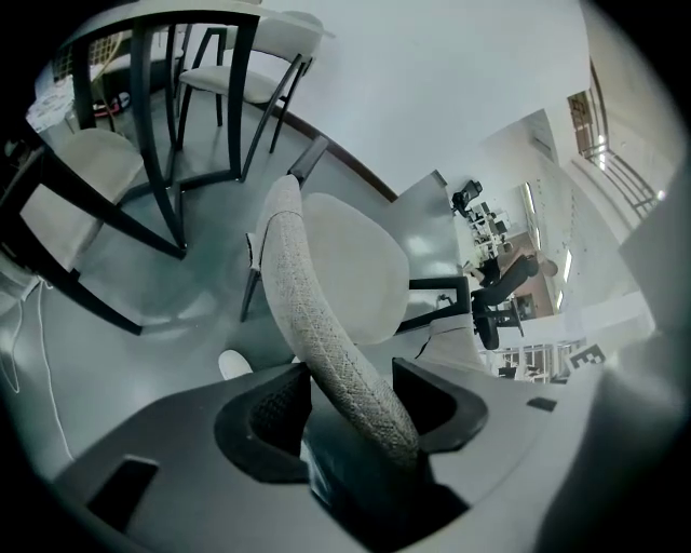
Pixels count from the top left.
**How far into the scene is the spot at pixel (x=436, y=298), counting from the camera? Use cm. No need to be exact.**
156

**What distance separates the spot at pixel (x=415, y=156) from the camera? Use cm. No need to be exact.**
102

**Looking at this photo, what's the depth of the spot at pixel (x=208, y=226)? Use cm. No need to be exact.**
56

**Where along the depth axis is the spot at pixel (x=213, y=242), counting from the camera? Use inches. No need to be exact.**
22

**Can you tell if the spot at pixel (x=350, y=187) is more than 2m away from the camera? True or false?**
false

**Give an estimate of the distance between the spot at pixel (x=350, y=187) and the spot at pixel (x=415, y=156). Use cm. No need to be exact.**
57

